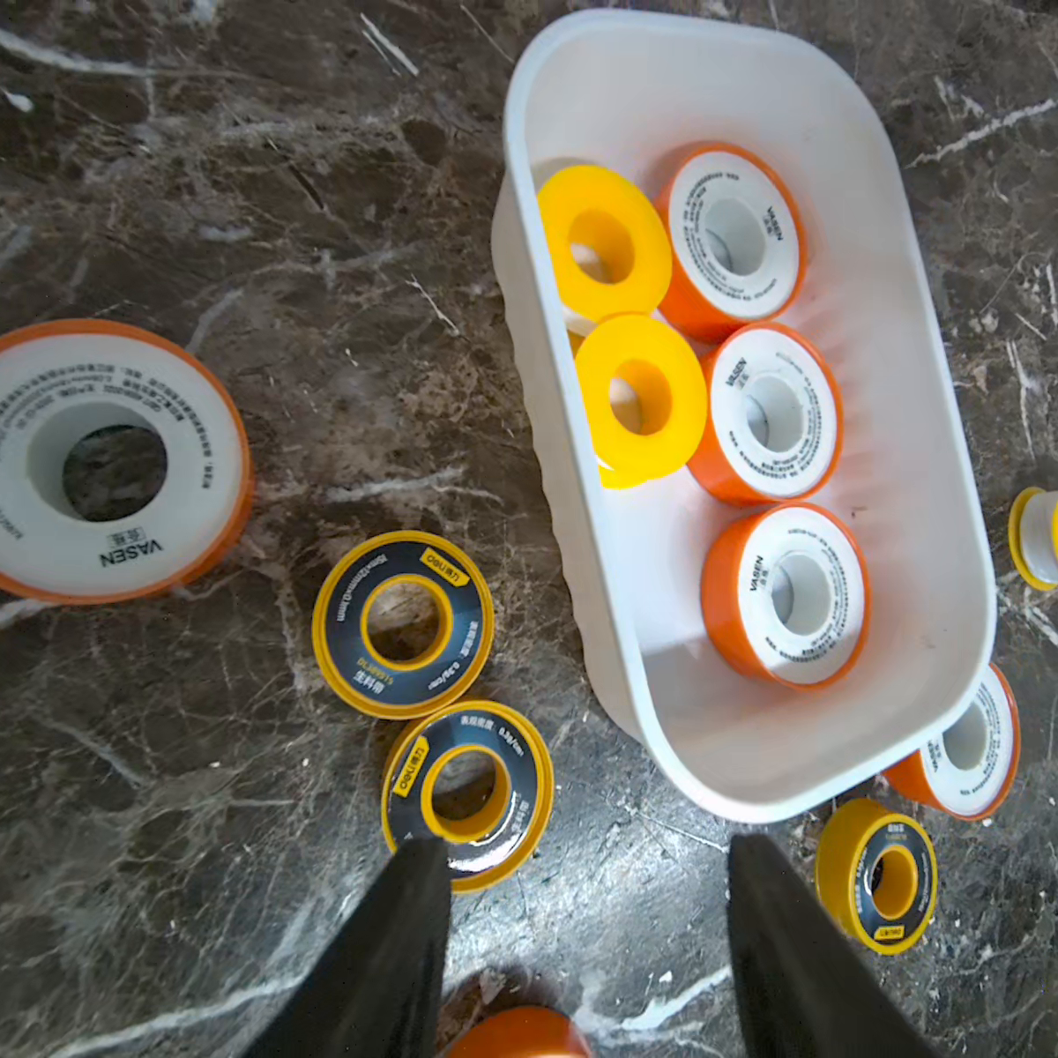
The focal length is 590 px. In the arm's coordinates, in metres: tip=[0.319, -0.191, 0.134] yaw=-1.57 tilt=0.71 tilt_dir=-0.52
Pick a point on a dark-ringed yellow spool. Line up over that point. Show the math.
Dark-ringed yellow spool: pixel (469, 791)
Where the gripper would land: (453, 737)
Error right in the picture ~ 0.010 m
Error up in the picture ~ -0.021 m
Picture right, in the arm's axes = (cos(yaw), sin(yaw)) = (cos(-1.57), sin(-1.57)) = (0.001, -1.000)
Picture up, in the arm's axes = (-sin(yaw), cos(yaw)) = (1.000, 0.001)
Move = error right * picture right + error up * picture up = 0.010 * (0.001, -1.000) + (-0.021) * (1.000, 0.001) = (-0.021, -0.010) m
New position = tip + move = (0.319, -0.191) + (-0.021, -0.010) = (0.298, -0.201) m
Distance to move = sqrt((-0.021)**2 + (-0.010)**2) = 0.023 m
Lined up already (within 0.02 m)? 0.023 >= 0.02, so no
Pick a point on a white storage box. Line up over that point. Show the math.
White storage box: pixel (927, 385)
Where the gripper would land: (453, 737)
Error right in the picture ~ 0.169 m
Error up in the picture ~ 0.118 m
Picture right, in the arm's axes = (cos(yaw), sin(yaw)) = (cos(-1.57), sin(-1.57)) = (0.001, -1.000)
Picture up, in the arm's axes = (-sin(yaw), cos(yaw)) = (1.000, 0.001)
Move = error right * picture right + error up * picture up = 0.169 * (0.001, -1.000) + 0.118 * (1.000, 0.001) = (0.118, -0.169) m
New position = tip + move = (0.319, -0.191) + (0.118, -0.169) = (0.437, -0.360) m
Distance to move = sqrt(0.118**2 + (-0.169)**2) = 0.206 m
Lined up already (within 0.02 m)? 0.206 >= 0.02, so no
